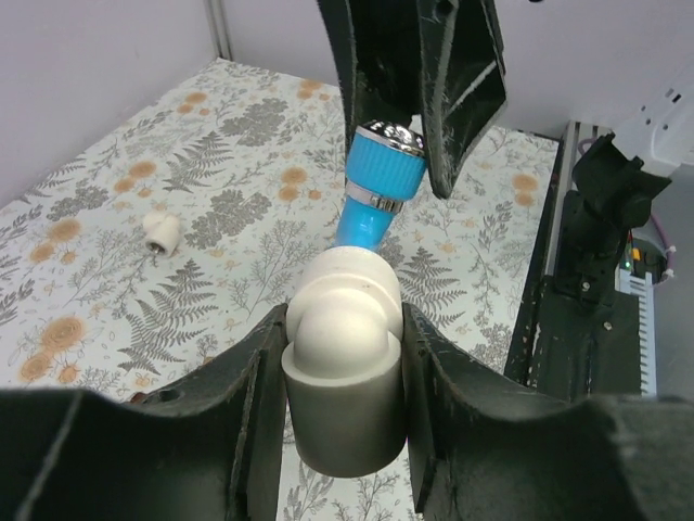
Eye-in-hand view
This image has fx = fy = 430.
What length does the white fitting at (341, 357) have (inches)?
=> 2.7
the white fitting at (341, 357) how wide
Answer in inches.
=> 1.3
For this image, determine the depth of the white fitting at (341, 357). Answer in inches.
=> 4.2
